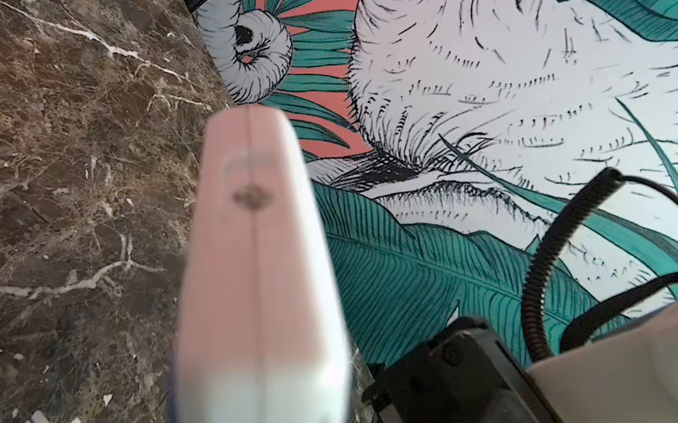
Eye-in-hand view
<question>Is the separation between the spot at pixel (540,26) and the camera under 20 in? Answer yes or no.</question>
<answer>No.</answer>
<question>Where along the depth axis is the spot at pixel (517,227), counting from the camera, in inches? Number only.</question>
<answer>29.4</answer>
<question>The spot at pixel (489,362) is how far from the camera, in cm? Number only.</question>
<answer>17.3</answer>
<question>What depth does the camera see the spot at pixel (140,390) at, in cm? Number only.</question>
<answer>32.8</answer>
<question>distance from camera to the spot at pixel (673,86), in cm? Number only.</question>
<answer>66.9</answer>
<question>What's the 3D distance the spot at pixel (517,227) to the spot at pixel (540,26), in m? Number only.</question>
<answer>0.287</answer>
